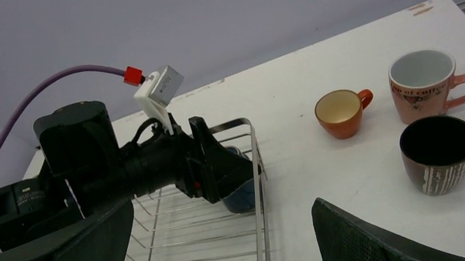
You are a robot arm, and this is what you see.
How far are the pincers' tips from the dark brown mug at (431, 142)?
Approx. 316 mm
Does the pink mug at (422, 77) appear on the left or right relative to the tool tip?
Right
How far in front of the end effector tip, along its axis, is the pink mug at (422, 77)?
Approx. 249 mm
